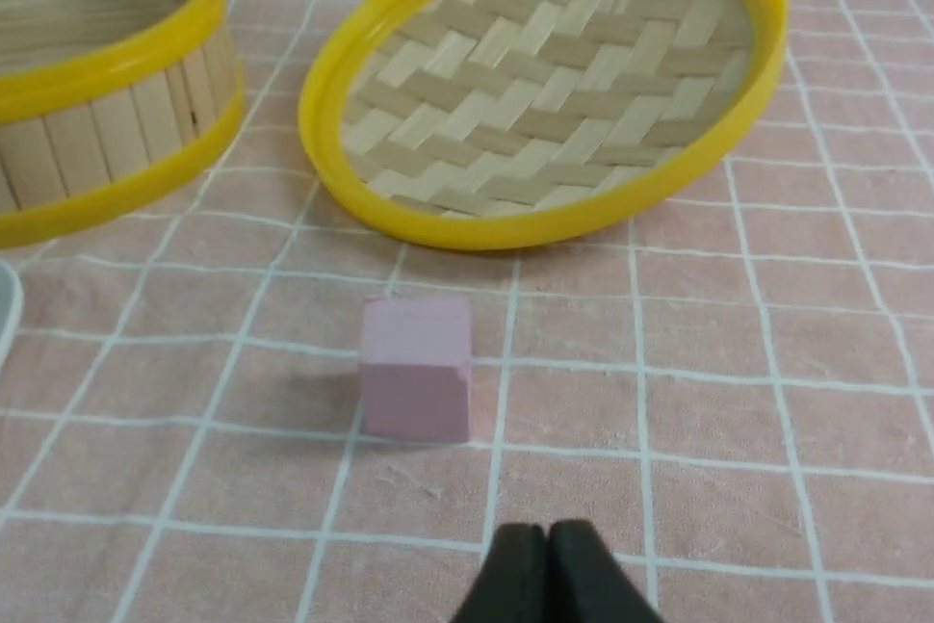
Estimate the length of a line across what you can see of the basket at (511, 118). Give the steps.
Physical size ≈ 20.6 cm
Edge pixels: (300, 125), (750, 125)
Size in pixels = 750 - 300 = 450 px
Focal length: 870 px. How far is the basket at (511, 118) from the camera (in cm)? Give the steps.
Distance from the camera = focal length * physical size / size in pixels = 870 * 20.6 / 450 = 39.8 cm
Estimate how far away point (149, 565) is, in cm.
25.8
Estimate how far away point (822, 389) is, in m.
0.317
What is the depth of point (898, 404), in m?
0.312
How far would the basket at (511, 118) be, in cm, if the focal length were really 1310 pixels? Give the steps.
Distance from the camera = focal length * physical size / size in pixels = 1310 * 20.6 / 450 = 60.0 cm
